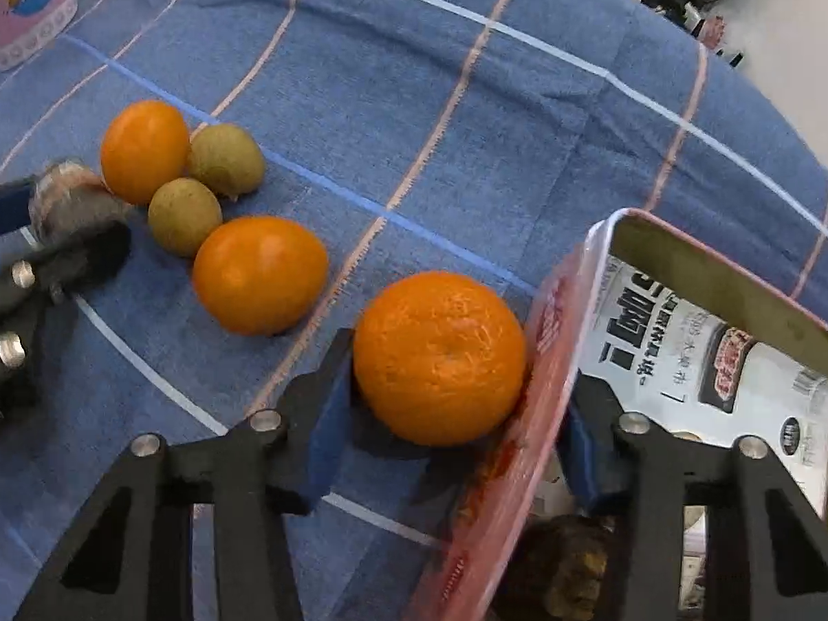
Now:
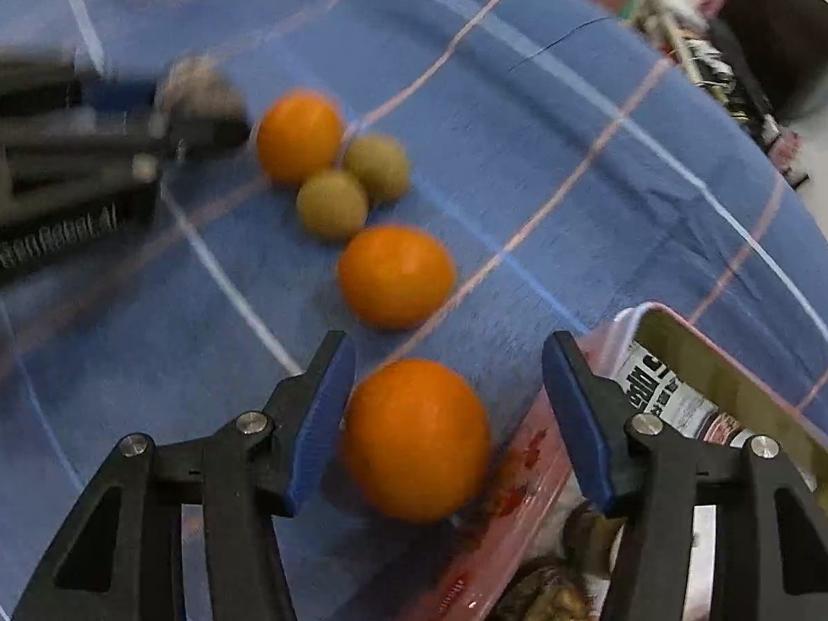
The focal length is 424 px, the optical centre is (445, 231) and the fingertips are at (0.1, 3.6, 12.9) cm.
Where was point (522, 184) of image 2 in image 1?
[394, 130]
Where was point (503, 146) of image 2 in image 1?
[365, 94]
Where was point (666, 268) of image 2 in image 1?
[589, 179]
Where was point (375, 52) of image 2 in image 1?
[218, 39]
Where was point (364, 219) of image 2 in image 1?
[218, 219]
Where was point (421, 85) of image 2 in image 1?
[268, 58]
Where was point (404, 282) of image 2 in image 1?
[263, 279]
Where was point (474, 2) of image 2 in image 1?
out of view
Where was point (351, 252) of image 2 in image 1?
[198, 261]
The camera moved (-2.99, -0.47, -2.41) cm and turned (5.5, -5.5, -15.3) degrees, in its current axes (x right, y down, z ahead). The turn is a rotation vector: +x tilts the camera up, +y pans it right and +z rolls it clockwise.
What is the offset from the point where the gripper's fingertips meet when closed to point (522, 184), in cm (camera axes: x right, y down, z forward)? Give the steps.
Match in image 1: (394, 130)
Lens distortion: small
With the camera's turn undone = (394, 130) rotated by (-5.5, 5.5, 15.3) degrees = (457, 168)
Parallax in x = 457 - 522 = -65 px
Pixels from centre = 457 - 445 = 12 px
Depth = (focal length * move right - pixels from centre * move ahead) / parallax = (424 * (-2.99) - 12 * (-2.41)) / (-65) = (-1267.76 - (-28.92)) / (-65) = -1238.84 / (-65) = 19.1 cm
Right of the camera = (x - centre x) * depth / focal length = (522 - 445) * 19.1 / 424 = 3.5 cm
Down from the camera = (y - centre y) * depth / focal length = (184 - 231) * 19.1 / 424 = -2.1 cm
Offset = (right, down, depth) - fingertips = (3.5, -2.1, 19.1) - (0.1, 3.6, 12.9) = (3.4, -5.7, 6.2) cm
Between the fingers? no
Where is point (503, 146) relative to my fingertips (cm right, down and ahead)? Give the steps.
Match in image 1: (365, 94)
Lens distortion: small
With the camera's turn undone = (365, 94) rotated by (-5.5, 5.5, 15.3) degrees = (440, 128)
Parallax in x = 440 - 503 = -63 px
Pixels from centre = 440 - 445 = -5 px
Depth = (focal length * move right - pixels from centre * move ahead) / parallax = (424 * (-2.99) - (-5) * (-2.41)) / (-63) = (-1267.76 - 12.05) / (-63) = -1279.81 / (-63) = 20.3 cm
Right of the camera = (x - centre x) * depth / focal length = (503 - 445) * 20.3 / 424 = 2.8 cm
Down from the camera = (y - centre y) * depth / focal length = (146 - 231) * 20.3 / 424 = -4.1 cm
Offset = (right, down, depth) - fingertips = (2.8, -4.1, 20.3) - (0.1, 3.6, 12.9) = (2.7, -7.7, 7.4) cm
Between the fingers? no
